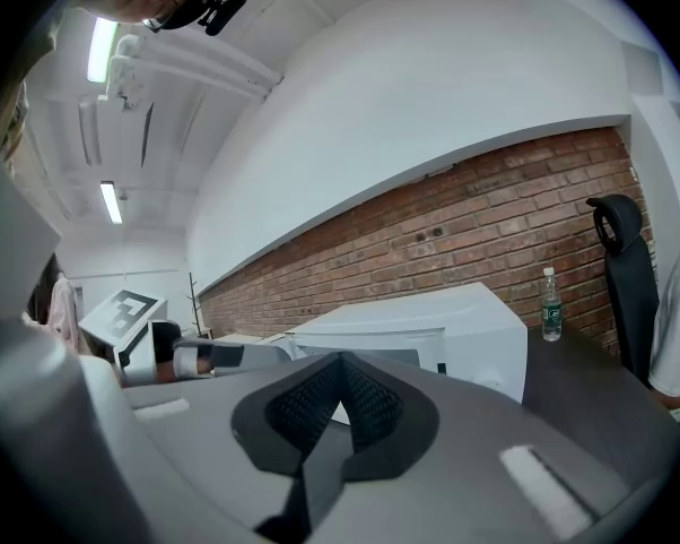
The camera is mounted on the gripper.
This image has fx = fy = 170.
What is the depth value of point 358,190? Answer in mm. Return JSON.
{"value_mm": 635}
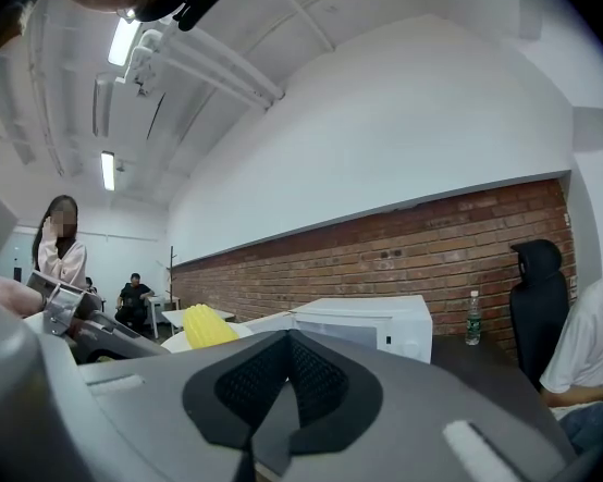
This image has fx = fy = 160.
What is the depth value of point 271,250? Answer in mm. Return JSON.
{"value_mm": 1317}
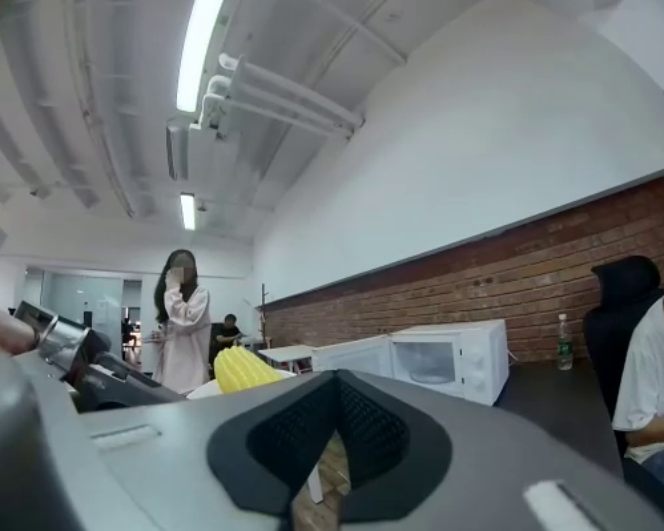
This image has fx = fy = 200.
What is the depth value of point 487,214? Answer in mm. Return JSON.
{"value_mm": 815}
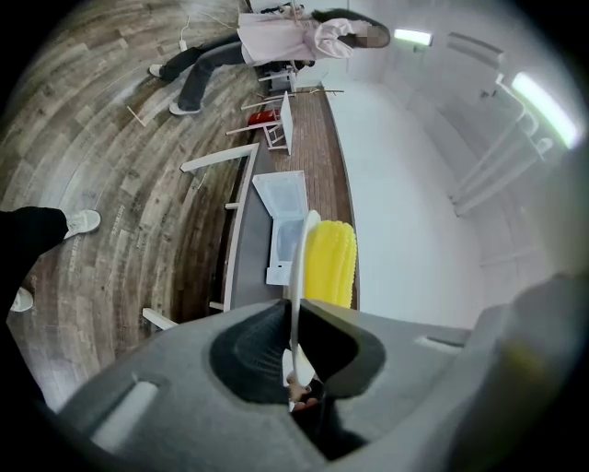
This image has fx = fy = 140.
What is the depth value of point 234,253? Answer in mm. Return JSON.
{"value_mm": 551}
